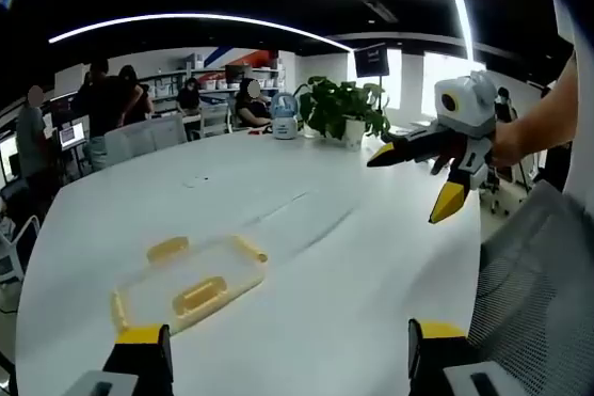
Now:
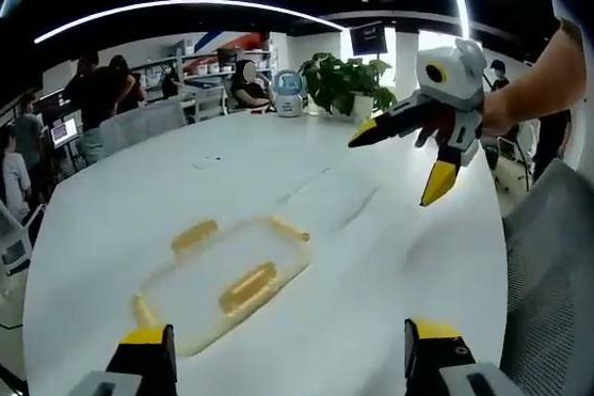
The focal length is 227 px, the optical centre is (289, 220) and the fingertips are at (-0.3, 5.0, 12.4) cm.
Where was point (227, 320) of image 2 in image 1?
[179, 321]
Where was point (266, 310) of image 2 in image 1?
[214, 317]
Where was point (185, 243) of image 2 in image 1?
[158, 255]
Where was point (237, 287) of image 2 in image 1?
[188, 294]
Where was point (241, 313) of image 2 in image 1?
[191, 316]
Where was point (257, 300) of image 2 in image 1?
[207, 307]
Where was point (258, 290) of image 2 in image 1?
[208, 299]
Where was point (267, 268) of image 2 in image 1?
[216, 281]
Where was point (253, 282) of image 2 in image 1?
[202, 291]
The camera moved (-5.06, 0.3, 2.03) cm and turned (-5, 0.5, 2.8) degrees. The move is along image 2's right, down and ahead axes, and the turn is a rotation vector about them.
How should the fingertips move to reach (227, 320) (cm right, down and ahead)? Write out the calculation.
Match in image 1: (179, 321)
Lens distortion: too large to triangulate
Depth by eye ≈ 16.9 cm
Right of the camera ≈ -5.1 cm
Down from the camera ≈ 8.2 cm
Offset = (right, down, depth) - fingertips = (-5.1, 8.2, 16.9) - (-0.3, 5.0, 12.4) = (-4.8, 3.2, 4.5) cm
Between the fingers? no
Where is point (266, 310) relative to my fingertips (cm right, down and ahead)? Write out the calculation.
Match in image 1: (214, 317)
Lens distortion: too large to triangulate
Depth by eye ≈ 18.9 cm
Right of the camera ≈ -2.1 cm
Down from the camera ≈ 7.9 cm
Offset = (right, down, depth) - fingertips = (-2.1, 7.9, 18.9) - (-0.3, 5.0, 12.4) = (-1.8, 2.9, 6.5) cm
Between the fingers? no
